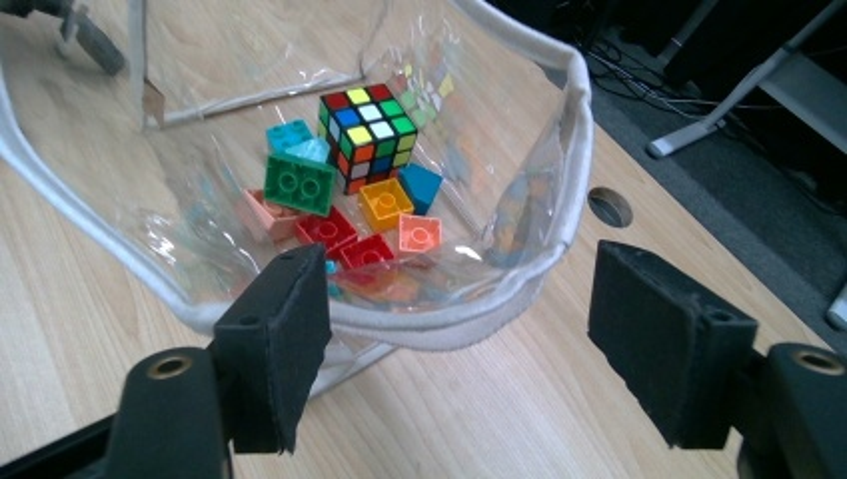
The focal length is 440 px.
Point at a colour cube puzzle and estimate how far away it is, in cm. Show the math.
Pixel: (366, 126)
Edges: (350, 91), (387, 177)
Size in pixels = √((387 − 350)² + (177 − 91)²) = 94 px
Physical size ≈ 7.1 cm
Distance = focal length × physical size ÷ size in pixels = 440 × 7.1 ÷ 94 = 33.2 cm
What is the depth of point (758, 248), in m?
1.529
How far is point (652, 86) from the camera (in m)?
1.918
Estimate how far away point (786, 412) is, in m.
0.055
